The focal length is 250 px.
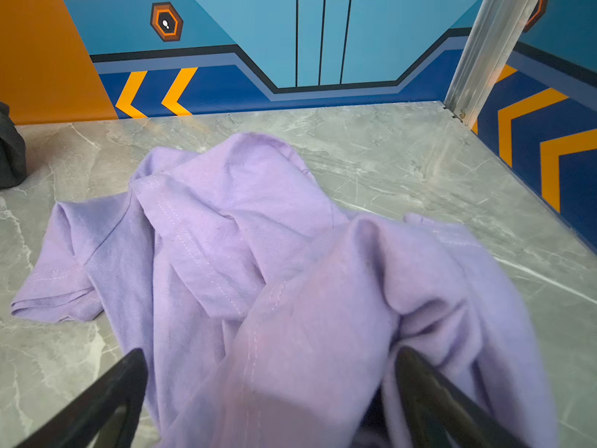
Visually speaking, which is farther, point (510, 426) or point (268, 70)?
point (268, 70)

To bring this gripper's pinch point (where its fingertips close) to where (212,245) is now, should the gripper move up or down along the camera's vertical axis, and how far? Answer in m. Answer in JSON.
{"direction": "up", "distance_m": 0.031}

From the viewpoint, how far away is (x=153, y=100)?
0.40m

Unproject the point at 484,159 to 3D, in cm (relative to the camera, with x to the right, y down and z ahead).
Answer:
(20.8, -7.0, 30.9)

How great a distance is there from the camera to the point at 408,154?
315mm

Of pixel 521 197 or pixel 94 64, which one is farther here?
pixel 94 64

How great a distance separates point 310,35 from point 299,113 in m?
0.10

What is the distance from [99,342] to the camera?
0.17 metres

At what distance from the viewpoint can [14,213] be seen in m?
0.24

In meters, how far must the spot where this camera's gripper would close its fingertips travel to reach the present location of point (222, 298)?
0.08

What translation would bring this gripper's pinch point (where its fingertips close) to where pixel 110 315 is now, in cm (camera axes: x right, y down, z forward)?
(-11.5, 1.0, 6.2)

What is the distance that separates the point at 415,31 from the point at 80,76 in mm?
525

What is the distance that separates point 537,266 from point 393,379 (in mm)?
197

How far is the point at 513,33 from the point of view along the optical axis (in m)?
0.36

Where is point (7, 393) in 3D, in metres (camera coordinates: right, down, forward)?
(-0.184, 0.101, 0.142)

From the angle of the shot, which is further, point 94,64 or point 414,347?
point 94,64

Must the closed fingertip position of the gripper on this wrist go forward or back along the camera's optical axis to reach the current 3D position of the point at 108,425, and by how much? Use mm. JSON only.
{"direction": "back", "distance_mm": 22}

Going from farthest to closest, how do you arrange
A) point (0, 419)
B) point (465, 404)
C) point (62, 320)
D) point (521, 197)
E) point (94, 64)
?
point (94, 64) > point (521, 197) > point (62, 320) > point (0, 419) > point (465, 404)

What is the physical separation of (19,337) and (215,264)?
148mm

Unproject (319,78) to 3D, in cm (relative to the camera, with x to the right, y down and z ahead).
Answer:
(3.1, -22.3, 40.9)

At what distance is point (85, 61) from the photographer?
1.155ft

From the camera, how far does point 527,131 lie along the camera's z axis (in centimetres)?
35.4

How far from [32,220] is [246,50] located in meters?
0.34

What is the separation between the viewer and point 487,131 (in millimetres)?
415

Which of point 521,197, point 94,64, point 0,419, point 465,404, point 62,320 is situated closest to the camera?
point 465,404

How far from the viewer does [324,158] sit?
1.014ft

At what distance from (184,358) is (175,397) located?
20 millimetres
